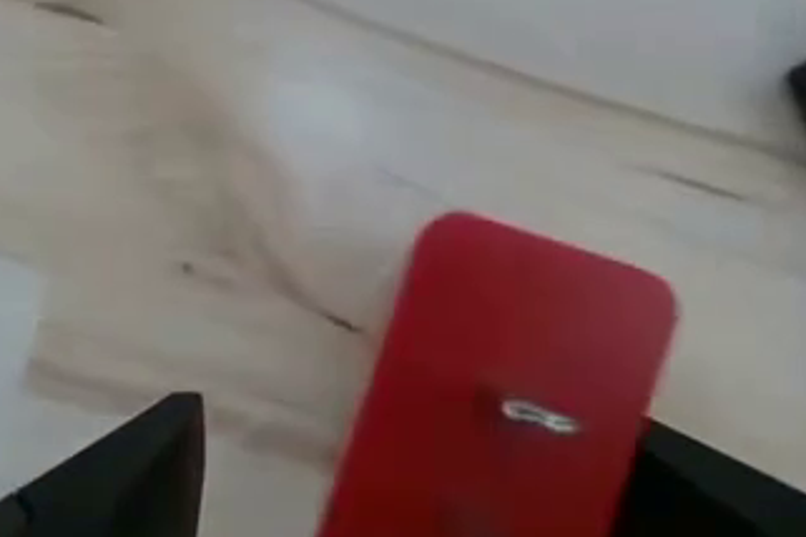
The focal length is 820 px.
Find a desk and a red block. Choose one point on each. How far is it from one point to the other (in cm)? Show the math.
Desk: at (13, 61), depth ~ 14.4 cm
Red block: at (488, 450), depth ~ 8.2 cm
Offset in the image plane ~ 9.1 cm
Depth offset = 14.4 - 8.2 = 6.2 cm
Total distance = sqrt(offset in the image plane**2 + depth offset**2) = sqrt(9.1**2 + 6.2**2) = 11.0 cm
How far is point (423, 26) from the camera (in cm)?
14.0
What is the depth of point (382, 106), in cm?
14.0
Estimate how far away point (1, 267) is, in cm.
14.3
